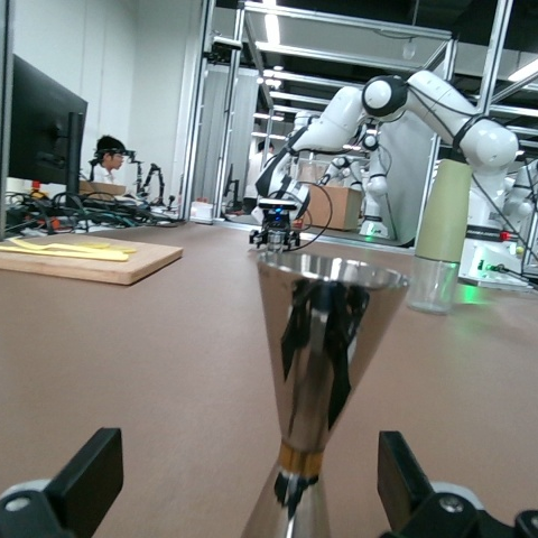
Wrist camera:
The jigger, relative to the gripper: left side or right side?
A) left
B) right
B

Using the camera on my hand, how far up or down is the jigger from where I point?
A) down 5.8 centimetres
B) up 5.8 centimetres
B

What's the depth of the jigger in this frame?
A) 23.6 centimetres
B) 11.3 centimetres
B

